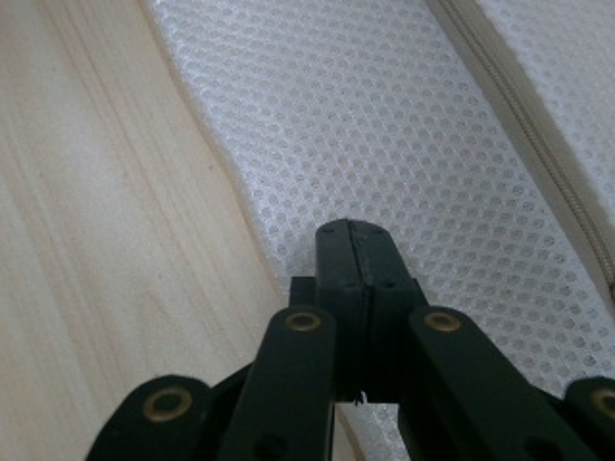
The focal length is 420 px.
the point at <179, 41> range from camera: 124 mm.
the beige zipper at <529, 145> distance from lens: 117 mm.
lens-to-point at <508, 277> distance: 100 mm.
the point at <525, 289> depth estimate: 100 mm.
the point at <262, 194> camera depth: 110 mm.
